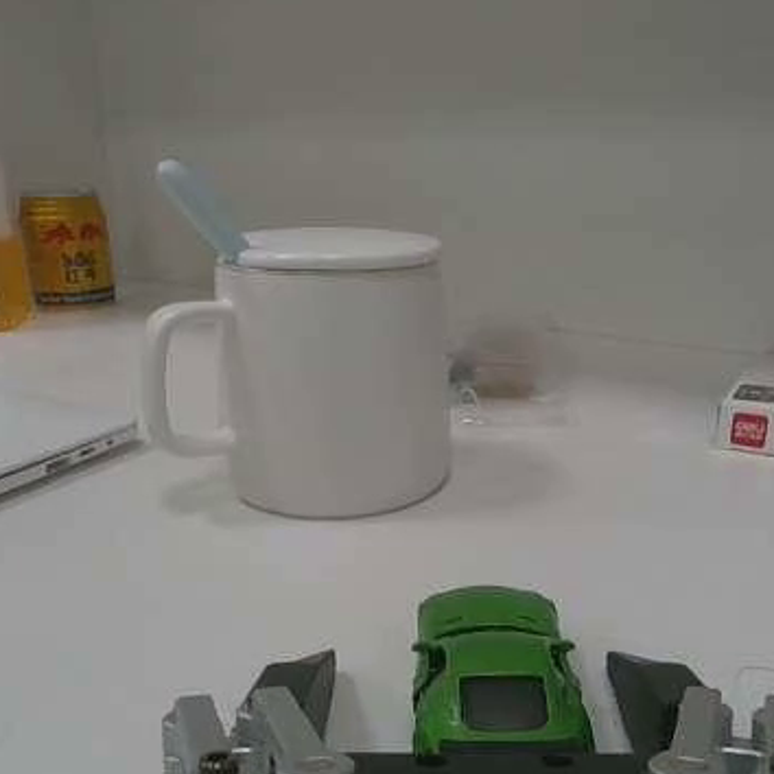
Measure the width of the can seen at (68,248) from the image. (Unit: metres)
Measured across, the can seen at (68,248) comes to 0.060 metres.
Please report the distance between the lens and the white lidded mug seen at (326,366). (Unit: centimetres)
Looking through the camera, the white lidded mug seen at (326,366) is about 29.7 centimetres away.
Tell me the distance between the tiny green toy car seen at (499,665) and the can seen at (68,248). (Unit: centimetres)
The actual distance between the tiny green toy car seen at (499,665) and the can seen at (68,248) is close to 59.6 centimetres.
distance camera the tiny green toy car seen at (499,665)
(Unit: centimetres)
Looking through the camera, the tiny green toy car seen at (499,665) is about 19.0 centimetres away.
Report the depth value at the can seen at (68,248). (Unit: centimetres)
The z-distance from the camera to the can seen at (68,248) is 65.8 centimetres.
